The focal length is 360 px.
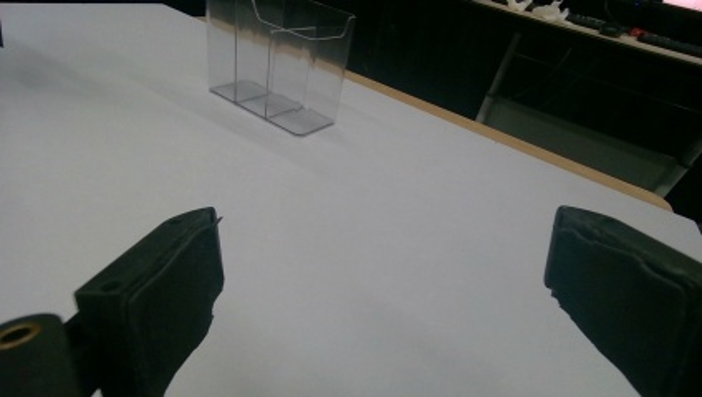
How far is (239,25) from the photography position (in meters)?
0.312

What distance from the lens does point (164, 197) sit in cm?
22.7

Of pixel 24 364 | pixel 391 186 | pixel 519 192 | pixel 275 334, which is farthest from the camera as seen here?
pixel 519 192

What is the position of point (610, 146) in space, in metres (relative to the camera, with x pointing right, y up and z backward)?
(1.098, 0.220, -1.510)

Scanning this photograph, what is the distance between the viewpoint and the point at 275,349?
162mm

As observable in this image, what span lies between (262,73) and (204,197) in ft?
0.461

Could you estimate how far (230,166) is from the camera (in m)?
0.270

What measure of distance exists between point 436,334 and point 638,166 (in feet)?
5.738

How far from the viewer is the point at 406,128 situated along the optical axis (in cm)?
40.0

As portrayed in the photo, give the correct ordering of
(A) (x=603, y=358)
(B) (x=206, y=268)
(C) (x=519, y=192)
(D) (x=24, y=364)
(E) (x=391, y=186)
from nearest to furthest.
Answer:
(D) (x=24, y=364) < (B) (x=206, y=268) < (A) (x=603, y=358) < (E) (x=391, y=186) < (C) (x=519, y=192)

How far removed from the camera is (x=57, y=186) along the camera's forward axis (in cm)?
21.4

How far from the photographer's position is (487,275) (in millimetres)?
232

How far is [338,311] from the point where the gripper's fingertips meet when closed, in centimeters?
9.1

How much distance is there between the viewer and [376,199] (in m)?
0.276

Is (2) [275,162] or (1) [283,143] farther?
(1) [283,143]

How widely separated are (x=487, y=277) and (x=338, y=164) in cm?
14.7

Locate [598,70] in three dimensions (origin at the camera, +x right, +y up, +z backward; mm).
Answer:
(1008, 521, -1449)

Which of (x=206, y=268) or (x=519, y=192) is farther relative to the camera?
(x=519, y=192)

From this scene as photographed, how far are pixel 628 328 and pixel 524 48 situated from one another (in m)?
1.716

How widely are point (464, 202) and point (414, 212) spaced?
0.053 meters

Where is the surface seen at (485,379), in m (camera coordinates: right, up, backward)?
(0.065, -0.087, -0.172)

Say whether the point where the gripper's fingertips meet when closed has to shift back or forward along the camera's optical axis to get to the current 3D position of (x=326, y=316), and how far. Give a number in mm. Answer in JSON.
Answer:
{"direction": "forward", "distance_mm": 69}

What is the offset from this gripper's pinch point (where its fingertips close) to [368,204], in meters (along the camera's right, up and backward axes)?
(0.005, 0.002, -0.156)

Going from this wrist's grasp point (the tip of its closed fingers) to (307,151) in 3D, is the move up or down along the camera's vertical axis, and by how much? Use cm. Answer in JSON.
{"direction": "up", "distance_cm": 4.7}

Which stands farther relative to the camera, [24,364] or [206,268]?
[206,268]

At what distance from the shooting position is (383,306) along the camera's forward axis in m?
0.194

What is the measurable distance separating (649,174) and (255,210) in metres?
1.800
